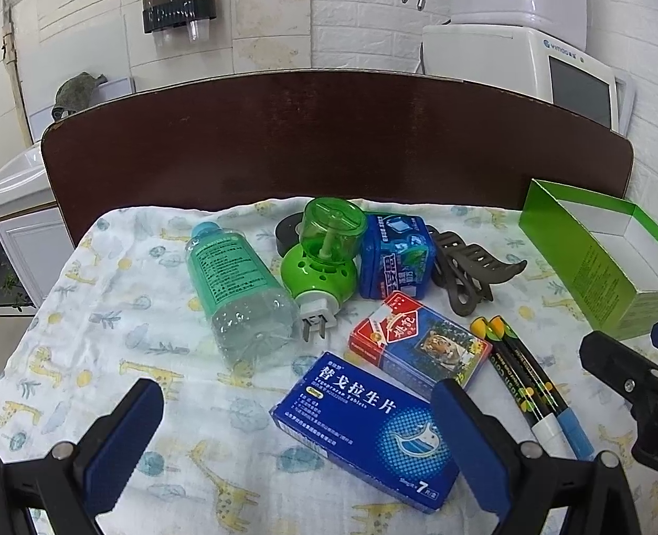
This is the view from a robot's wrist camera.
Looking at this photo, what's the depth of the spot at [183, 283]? about 27.7 cm
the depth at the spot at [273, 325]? about 18.8 cm
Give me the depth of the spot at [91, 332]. about 21.8 cm
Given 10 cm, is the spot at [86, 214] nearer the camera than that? no
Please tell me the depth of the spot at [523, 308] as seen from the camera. about 25.7 cm
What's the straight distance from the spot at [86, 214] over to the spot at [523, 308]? about 50.0 cm
